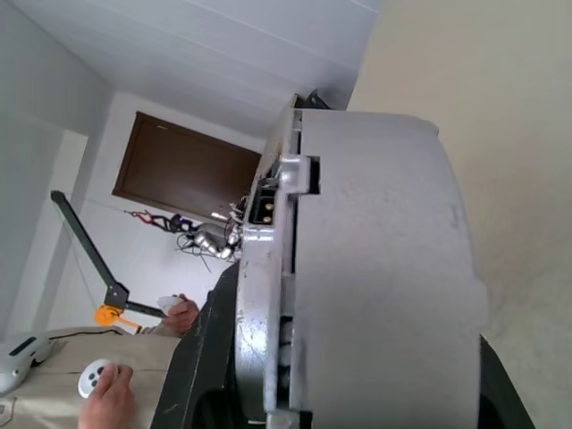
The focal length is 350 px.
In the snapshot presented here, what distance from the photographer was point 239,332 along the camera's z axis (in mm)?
62

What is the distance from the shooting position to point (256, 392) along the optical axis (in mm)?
62

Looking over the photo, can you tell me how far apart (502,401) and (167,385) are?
5.9cm

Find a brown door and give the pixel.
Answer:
(187, 180)

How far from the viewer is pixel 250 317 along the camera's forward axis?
61 millimetres

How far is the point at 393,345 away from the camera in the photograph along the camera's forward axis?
2.18 inches

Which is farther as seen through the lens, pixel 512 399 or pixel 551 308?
pixel 551 308

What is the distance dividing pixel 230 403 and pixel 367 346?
0.085 ft

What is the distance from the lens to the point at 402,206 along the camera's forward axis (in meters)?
0.061

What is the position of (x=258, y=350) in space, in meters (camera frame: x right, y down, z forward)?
(-0.004, 0.024, 0.061)

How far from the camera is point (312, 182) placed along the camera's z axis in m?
0.066

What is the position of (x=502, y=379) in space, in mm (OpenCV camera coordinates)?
(41, 30, 64)

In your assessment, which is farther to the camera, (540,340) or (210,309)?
(540,340)

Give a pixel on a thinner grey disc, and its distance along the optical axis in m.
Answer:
(264,294), 0.061 m

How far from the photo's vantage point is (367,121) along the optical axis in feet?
0.250

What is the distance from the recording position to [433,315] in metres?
0.056

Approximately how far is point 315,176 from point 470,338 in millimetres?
37

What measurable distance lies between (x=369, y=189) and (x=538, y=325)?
190 millimetres

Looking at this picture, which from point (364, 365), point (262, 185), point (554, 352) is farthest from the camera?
point (554, 352)
